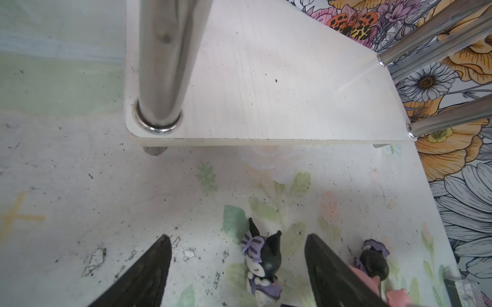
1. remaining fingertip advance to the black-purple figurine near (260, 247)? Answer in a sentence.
In the pointing direction, the distance still to close between the jaws and the black-purple figurine near (260, 247) is 4.3 cm.
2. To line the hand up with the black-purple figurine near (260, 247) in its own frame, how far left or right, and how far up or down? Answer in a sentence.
It's 2.0 cm to the right and 6.3 cm down in the gripper's frame.
